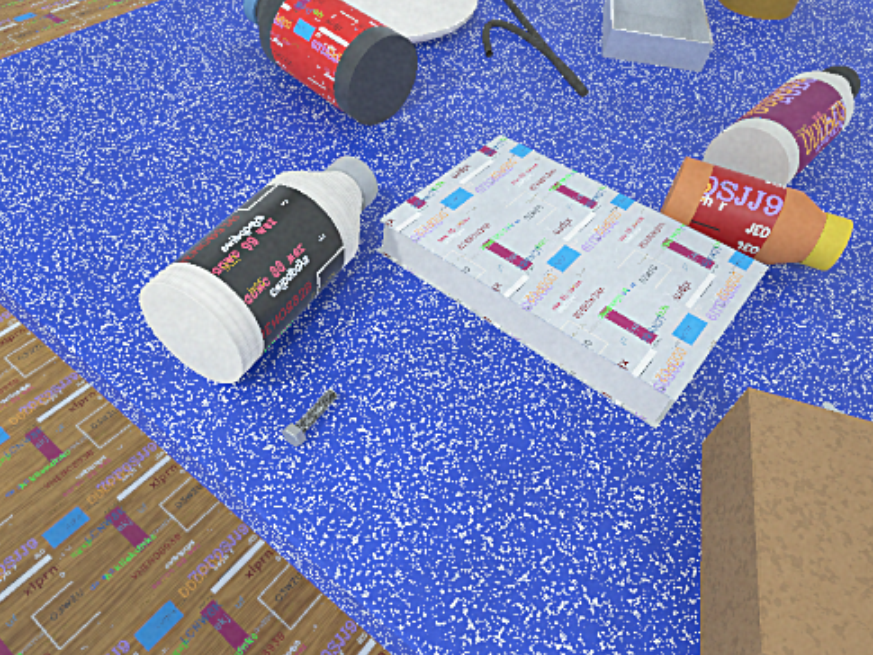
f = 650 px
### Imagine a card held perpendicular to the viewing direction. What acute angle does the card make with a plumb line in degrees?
48 deg

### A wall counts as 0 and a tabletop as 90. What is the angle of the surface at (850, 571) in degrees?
90 deg

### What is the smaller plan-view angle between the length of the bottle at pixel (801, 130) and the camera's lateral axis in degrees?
48 deg

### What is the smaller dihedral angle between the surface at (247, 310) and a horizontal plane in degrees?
53 deg

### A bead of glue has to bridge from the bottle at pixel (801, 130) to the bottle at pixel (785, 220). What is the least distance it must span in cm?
1.6 cm

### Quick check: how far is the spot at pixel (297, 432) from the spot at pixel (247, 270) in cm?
7.2 cm

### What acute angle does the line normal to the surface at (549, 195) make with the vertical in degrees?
0 deg

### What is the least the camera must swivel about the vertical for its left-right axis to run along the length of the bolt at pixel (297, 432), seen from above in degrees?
58 deg

